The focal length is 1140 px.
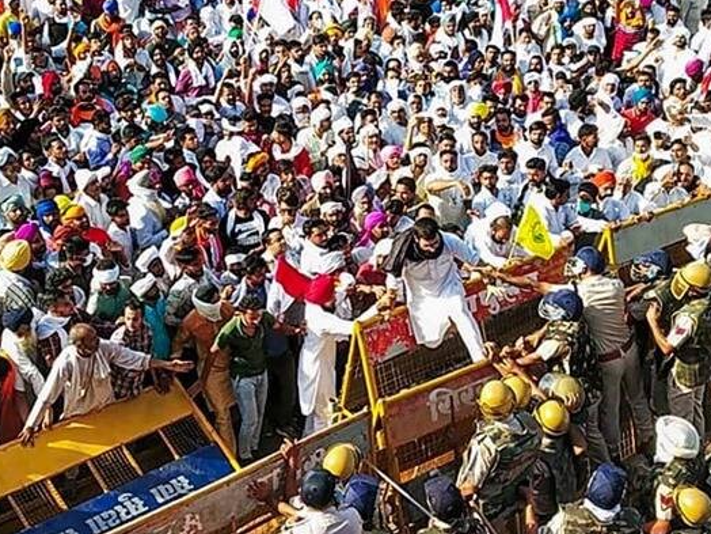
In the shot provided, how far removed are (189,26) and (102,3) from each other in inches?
94.9

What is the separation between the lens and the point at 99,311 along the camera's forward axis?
272 inches

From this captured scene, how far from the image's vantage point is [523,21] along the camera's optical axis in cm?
1428

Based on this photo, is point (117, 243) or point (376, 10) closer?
point (117, 243)

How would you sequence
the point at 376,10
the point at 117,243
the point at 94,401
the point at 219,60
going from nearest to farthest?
the point at 94,401
the point at 117,243
the point at 219,60
the point at 376,10

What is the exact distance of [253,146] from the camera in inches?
377

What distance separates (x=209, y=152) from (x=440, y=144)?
192cm

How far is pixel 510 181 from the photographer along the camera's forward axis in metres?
9.13

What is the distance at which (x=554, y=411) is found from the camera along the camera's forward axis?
230 inches

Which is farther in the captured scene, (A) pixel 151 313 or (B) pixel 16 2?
(B) pixel 16 2

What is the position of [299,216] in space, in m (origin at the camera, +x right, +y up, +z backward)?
(-0.38, 0.34, -7.73)

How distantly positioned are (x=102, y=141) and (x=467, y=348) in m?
3.79

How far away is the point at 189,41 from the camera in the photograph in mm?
12242

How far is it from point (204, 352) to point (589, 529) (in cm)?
274

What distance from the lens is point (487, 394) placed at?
18.9 feet

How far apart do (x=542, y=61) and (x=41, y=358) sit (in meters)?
7.08

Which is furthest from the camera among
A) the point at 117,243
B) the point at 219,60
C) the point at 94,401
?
the point at 219,60

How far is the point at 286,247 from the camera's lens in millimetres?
7418

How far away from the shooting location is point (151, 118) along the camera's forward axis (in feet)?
33.7

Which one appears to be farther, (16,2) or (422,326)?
(16,2)

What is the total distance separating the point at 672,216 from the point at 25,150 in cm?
516

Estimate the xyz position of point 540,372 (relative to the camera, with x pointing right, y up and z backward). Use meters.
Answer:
(1.08, -0.62, -6.66)

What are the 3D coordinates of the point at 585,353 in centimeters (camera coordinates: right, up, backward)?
(135, -51, -667)
